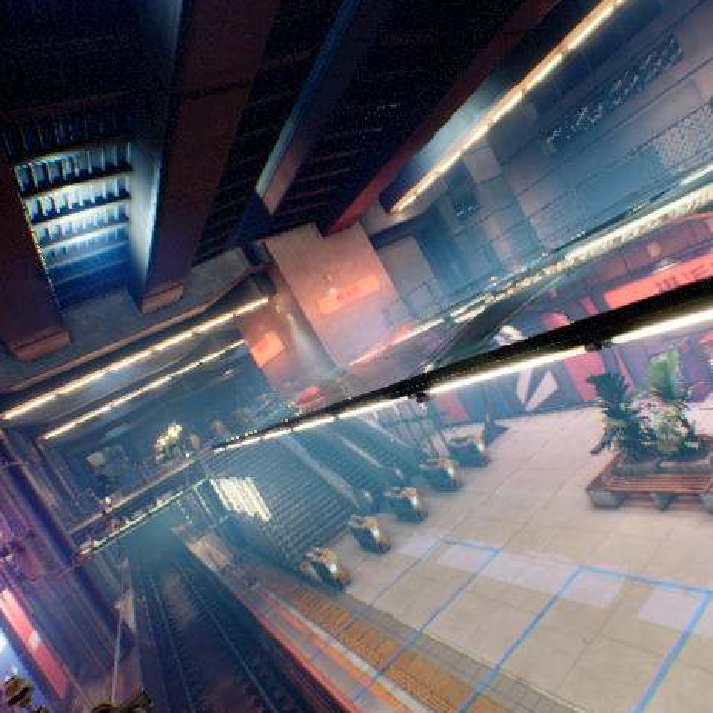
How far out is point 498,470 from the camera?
19.5m

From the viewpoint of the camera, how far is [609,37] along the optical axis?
1313 inches

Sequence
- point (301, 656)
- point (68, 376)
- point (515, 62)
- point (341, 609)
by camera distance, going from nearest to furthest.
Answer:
point (301, 656), point (341, 609), point (515, 62), point (68, 376)

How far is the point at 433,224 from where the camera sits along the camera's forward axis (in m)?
36.8

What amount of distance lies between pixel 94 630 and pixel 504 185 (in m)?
46.4

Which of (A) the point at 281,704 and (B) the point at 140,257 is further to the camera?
(B) the point at 140,257

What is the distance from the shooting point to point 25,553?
1754 centimetres

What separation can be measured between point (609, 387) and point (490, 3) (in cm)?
1281

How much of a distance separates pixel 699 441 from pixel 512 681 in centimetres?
740

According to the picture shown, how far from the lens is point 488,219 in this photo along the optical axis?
4650 centimetres

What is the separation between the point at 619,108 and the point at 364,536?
33588 mm

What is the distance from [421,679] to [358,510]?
12972 millimetres

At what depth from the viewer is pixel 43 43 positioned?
33.6 ft

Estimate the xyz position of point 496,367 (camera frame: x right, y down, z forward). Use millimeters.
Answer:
(1177, 96, 4017)

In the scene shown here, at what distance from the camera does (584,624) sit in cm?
956

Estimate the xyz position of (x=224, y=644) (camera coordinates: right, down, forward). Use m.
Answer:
(-5.62, 12.44, 21.20)

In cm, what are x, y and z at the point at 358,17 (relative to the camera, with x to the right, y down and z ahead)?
(13, -1077, 1622)

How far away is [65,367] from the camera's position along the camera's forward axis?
24368 millimetres

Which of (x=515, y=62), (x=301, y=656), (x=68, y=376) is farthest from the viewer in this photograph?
(x=68, y=376)

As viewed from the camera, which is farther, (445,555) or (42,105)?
(445,555)

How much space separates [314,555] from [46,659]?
10.6 m

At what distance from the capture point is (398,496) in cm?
1955

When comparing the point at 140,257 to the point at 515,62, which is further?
the point at 515,62
